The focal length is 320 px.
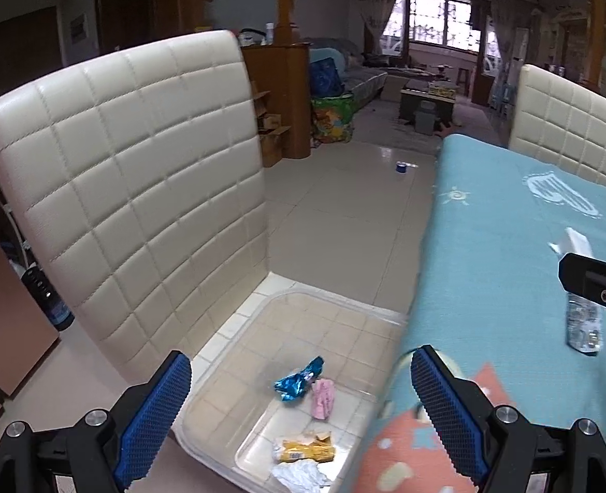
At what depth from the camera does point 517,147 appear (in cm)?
59.9

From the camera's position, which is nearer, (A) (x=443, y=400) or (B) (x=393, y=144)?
(A) (x=443, y=400)

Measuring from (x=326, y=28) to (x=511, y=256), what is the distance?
4957 millimetres

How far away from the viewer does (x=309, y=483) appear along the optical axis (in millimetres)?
338

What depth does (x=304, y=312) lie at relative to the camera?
44.6 cm

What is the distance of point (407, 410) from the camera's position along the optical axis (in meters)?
0.166

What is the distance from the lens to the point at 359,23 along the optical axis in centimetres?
464.5

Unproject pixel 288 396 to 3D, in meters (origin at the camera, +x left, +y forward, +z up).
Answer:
(0.022, 0.450, -0.229)

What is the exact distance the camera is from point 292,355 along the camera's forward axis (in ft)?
1.610

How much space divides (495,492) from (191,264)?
47.7 centimetres

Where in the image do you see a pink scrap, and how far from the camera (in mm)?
(323,397), 445 mm

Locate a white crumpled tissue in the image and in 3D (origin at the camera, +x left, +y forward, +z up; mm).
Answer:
(302, 480), at (1, 340, -310)

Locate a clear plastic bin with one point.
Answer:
(249,461)

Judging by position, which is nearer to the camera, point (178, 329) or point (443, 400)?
point (443, 400)

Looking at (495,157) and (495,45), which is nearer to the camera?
(495,157)

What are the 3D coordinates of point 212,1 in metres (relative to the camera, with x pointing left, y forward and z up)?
(0.713, 1.923, 1.976)

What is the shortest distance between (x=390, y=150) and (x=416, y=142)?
0.403 meters

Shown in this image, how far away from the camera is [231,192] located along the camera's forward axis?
0.501 meters

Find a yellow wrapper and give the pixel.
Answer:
[304,449]

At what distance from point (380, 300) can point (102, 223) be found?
1105 mm

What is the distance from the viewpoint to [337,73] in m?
2.477

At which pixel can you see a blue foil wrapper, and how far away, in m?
(297,380), 0.462 m
